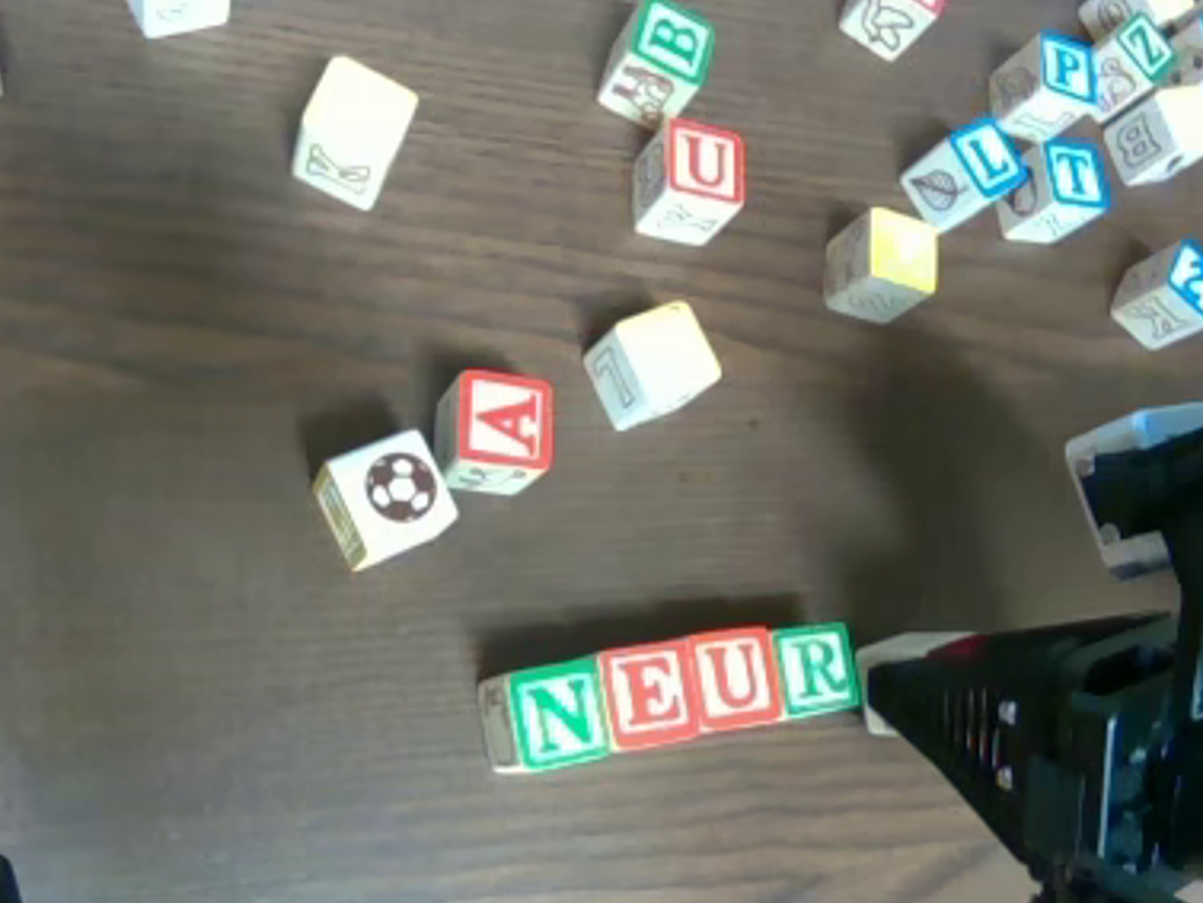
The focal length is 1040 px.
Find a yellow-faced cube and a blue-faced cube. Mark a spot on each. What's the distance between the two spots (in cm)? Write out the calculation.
Yellow-faced cube: pixel (882, 253), depth ≈ 38.5 cm
Blue-faced cube: pixel (968, 173), depth ≈ 41.2 cm
Offset across the image ≈ 6.0 cm
Depth offset = 41.2 − 38.5 = 2.7 cm
Total distance = √(offset across the image² + depth offset²) = √(6.0² + 2.7²) = 6.6 cm
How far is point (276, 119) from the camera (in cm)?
34.9
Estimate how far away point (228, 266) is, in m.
0.333
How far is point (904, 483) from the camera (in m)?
0.403
